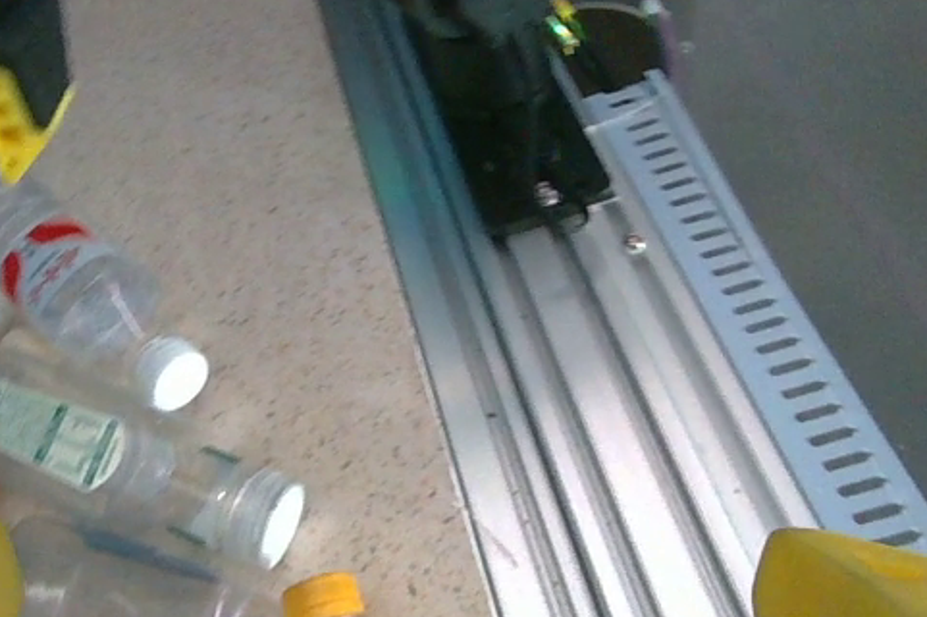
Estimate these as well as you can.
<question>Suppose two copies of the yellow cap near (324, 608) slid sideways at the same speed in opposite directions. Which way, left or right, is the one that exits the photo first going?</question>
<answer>left</answer>
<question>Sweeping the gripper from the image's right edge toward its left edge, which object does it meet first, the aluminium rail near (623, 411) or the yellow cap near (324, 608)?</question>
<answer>the aluminium rail</answer>
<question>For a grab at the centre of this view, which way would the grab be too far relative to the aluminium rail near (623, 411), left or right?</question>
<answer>left</answer>
